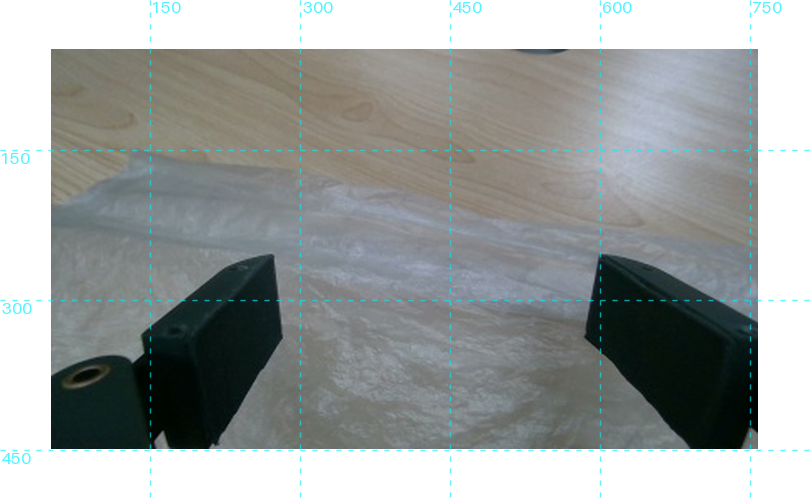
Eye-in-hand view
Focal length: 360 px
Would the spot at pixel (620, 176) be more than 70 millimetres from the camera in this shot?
Yes.
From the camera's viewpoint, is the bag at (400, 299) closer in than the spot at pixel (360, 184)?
Yes.
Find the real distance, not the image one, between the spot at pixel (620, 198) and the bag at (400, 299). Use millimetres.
94
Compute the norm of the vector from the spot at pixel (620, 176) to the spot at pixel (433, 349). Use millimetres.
103
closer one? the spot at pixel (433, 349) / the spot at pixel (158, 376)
spot at pixel (158, 376)
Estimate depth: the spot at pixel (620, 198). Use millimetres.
139
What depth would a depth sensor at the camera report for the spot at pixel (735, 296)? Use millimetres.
118
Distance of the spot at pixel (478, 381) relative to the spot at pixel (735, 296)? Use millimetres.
90
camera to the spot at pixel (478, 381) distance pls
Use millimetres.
108
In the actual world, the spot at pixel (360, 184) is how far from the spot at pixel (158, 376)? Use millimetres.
101
